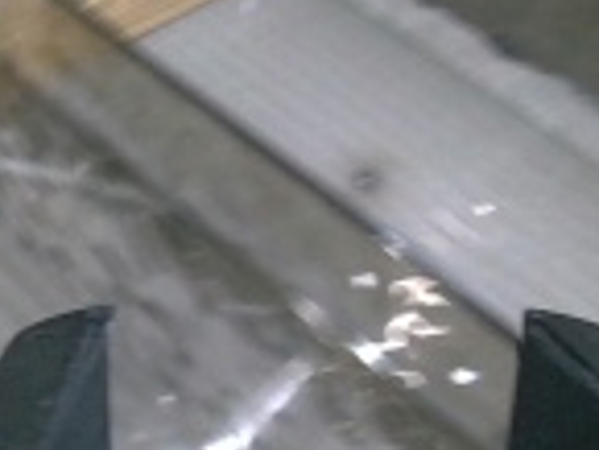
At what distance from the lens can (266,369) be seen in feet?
0.717

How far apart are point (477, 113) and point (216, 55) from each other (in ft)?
0.336

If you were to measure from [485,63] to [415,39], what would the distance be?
0.030 metres

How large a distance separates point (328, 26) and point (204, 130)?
0.529 feet

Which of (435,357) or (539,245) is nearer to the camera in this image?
(435,357)

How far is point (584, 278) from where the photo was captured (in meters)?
0.303

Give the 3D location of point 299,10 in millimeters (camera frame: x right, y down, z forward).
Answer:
(-1, -87, 382)

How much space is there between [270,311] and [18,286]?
4.27 inches

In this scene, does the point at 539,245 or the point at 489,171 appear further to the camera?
the point at 489,171

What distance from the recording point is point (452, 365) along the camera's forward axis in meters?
0.206

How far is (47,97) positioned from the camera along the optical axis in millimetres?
227

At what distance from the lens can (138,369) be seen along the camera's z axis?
0.848 feet

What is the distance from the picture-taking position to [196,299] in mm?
222

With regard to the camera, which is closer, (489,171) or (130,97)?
(130,97)

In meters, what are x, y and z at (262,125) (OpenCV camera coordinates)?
(-0.014, -0.035, 0.334)

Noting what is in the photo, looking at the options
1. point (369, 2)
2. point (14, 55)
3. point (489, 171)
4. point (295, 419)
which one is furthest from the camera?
point (369, 2)

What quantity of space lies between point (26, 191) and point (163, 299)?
0.203ft

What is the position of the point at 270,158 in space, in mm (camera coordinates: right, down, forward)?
(-7, -15, 217)

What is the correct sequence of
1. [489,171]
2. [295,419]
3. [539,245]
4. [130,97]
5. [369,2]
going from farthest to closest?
[369,2] → [489,171] → [539,245] → [130,97] → [295,419]

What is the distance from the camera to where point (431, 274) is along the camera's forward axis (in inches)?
7.80

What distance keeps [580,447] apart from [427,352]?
12.4 cm

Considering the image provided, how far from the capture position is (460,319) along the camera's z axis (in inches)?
7.73

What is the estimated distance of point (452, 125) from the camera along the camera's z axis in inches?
13.58
